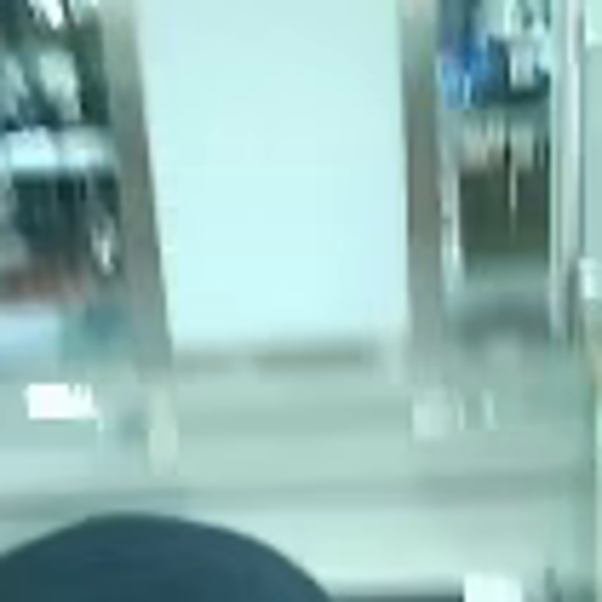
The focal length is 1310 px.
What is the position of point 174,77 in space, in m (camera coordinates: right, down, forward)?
(-0.204, -0.358, 2.160)

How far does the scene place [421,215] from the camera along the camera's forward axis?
7.289 ft

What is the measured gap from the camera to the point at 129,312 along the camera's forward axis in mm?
2246

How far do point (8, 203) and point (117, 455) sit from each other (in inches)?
18.87

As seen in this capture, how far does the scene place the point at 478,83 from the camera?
217.1 cm

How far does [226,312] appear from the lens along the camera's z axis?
225.8cm

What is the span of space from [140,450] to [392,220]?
58.8 centimetres

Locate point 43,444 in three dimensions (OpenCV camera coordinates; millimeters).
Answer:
(-452, 249, 2268)

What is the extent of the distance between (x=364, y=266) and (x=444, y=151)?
22.9cm

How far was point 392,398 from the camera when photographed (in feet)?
7.619

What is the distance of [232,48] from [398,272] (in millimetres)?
462

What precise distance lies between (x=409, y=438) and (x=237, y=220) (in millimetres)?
495

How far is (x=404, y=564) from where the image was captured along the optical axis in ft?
7.259

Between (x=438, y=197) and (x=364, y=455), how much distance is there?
18.40 inches

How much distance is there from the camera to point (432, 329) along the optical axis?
7.516 ft

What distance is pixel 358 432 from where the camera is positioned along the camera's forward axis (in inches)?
91.47

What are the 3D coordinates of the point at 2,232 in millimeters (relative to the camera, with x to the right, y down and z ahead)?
(-495, -116, 2178)

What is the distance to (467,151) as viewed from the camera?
7.221 feet
